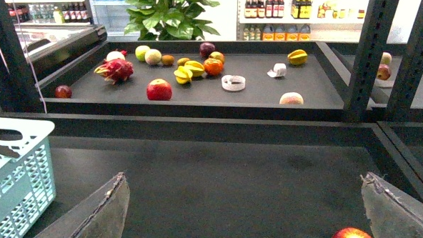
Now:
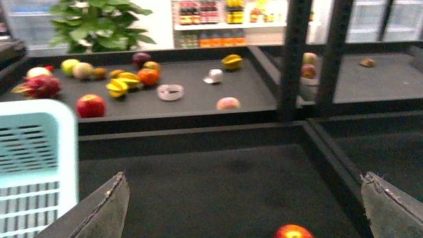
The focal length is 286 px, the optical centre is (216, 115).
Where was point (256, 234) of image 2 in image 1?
[313, 232]
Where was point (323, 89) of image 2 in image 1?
[398, 92]
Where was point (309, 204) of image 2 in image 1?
hidden
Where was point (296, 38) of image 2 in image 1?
[375, 34]
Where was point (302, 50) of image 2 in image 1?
[381, 48]
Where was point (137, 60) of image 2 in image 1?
[202, 50]
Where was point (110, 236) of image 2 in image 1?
on the gripper
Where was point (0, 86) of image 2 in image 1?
[84, 67]
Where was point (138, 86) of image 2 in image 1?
[202, 74]
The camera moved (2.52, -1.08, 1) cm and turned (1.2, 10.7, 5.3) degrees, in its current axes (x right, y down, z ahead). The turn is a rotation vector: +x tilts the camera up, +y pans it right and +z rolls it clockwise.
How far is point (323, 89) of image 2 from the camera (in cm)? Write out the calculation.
Same point in image 1: (398, 92)
Lens distortion: small
With the camera's turn undone = (398, 92) rotated by (-1.2, -10.7, -5.3) degrees = (328, 87)
Parallax in x = 328 - 323 = 5 px, too small to triangulate
Depth ≈ 85.2 cm
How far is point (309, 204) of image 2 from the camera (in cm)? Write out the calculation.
Same point in image 1: hidden, so can't triangulate
Depth ≈ 65.4 cm
